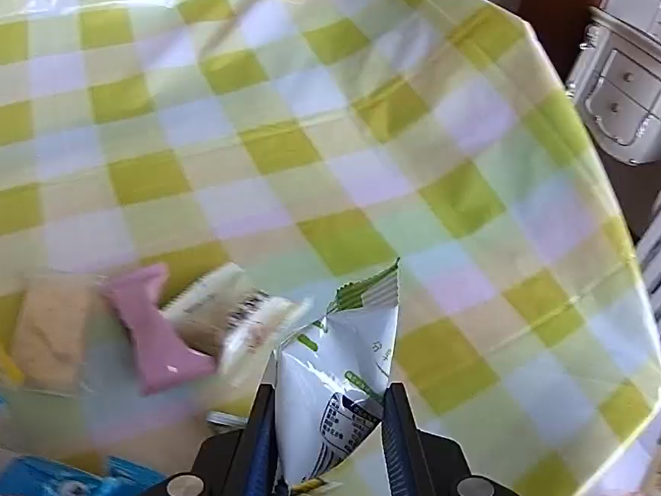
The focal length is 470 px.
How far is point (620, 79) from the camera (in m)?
1.107
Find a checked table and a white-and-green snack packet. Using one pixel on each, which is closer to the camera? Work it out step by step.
Checked table: at (254, 96), depth ≈ 40.1 cm
White-and-green snack packet: at (346, 349), depth ≈ 12.2 cm
Compare the depths: 12.2 < 40.1
Closer: white-and-green snack packet
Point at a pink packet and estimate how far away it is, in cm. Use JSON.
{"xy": [158, 330], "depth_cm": 21.1}
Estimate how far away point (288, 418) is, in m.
0.110
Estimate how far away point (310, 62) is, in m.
0.428
